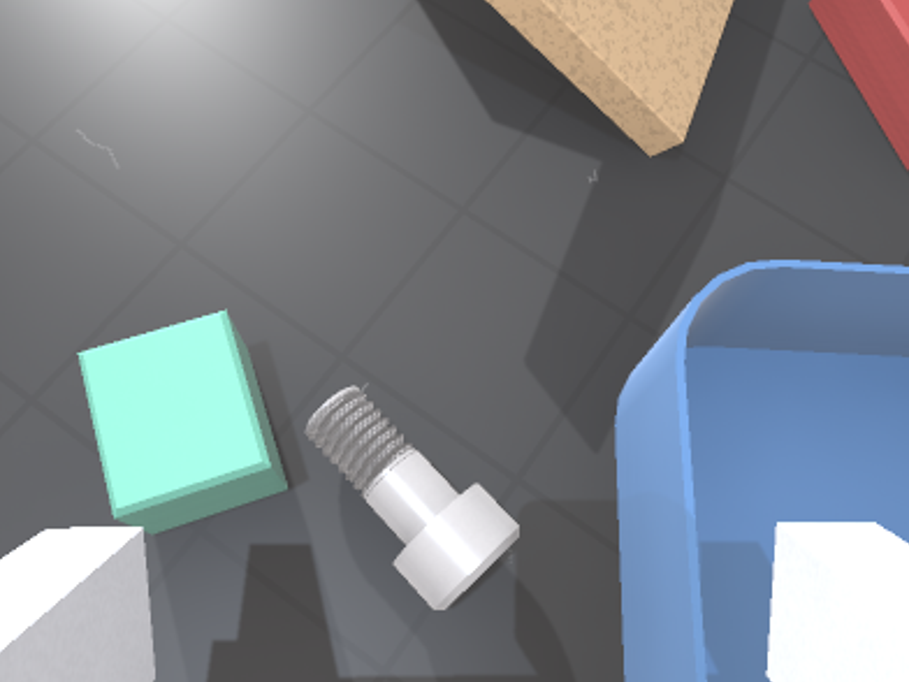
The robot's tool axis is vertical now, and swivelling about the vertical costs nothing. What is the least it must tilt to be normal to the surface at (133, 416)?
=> ~0°
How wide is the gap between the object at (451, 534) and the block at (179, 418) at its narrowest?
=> ~0.3 inches
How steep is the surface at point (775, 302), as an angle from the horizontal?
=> ~90°
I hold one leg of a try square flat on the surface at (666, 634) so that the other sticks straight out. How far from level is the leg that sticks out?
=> ~0°
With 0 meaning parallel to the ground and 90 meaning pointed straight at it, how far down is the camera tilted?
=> ~67°
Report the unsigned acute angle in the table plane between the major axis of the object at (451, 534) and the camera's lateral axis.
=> ~47°
